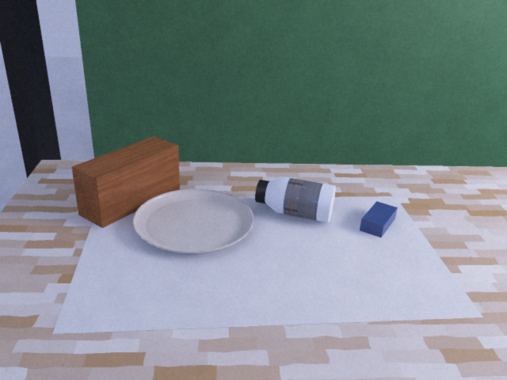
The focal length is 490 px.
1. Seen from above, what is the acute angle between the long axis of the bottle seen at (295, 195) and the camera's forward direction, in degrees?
75
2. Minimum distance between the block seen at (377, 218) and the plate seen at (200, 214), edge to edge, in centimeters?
13
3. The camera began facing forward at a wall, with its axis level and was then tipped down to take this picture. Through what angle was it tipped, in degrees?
28
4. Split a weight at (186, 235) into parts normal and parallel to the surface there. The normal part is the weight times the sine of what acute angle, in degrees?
90
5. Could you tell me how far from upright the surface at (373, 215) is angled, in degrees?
90
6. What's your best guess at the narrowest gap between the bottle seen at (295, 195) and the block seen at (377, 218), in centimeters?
4
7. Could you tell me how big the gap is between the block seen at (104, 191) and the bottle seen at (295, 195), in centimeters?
11
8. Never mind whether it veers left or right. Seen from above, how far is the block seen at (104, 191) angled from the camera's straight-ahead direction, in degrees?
36
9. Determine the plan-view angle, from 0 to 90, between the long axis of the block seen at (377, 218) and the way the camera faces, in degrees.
31
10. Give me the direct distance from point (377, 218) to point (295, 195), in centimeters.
10
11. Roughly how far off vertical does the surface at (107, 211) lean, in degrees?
0
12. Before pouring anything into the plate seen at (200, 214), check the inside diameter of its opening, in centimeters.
14
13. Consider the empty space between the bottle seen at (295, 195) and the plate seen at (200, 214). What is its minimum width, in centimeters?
1
